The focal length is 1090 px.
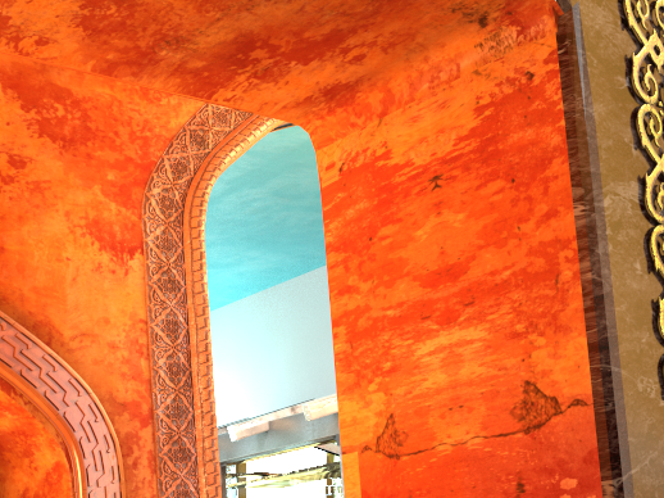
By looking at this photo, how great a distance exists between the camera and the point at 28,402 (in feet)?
17.0

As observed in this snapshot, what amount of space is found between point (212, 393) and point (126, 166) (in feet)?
3.80

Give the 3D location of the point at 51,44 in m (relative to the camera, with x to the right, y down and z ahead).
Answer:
(-0.69, -0.50, 3.18)

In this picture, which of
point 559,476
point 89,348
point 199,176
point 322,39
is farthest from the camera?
point 199,176

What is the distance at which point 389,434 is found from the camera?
330 centimetres

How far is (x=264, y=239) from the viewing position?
1123 centimetres

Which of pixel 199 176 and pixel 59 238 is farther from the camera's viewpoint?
pixel 199 176

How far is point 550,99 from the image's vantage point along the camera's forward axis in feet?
9.55

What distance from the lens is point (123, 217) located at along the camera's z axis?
18.7ft

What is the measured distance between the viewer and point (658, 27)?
10.3ft

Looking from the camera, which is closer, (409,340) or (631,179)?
(631,179)

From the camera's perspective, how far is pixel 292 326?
1270 centimetres

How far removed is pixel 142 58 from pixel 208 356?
2588 mm

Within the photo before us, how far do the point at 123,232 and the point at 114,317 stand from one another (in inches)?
16.4

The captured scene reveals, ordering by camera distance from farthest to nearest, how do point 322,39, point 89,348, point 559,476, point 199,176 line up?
point 199,176
point 89,348
point 322,39
point 559,476

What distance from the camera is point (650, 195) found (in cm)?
290

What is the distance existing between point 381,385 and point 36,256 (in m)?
2.51

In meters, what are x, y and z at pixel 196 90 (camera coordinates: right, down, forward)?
(-0.38, -0.44, 3.47)

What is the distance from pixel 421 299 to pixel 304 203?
700 centimetres

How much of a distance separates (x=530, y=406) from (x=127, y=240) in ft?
10.5

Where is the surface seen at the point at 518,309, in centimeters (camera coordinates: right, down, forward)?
(48, 15, 292)

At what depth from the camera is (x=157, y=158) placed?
19.3 feet

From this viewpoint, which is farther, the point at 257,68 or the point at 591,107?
the point at 257,68
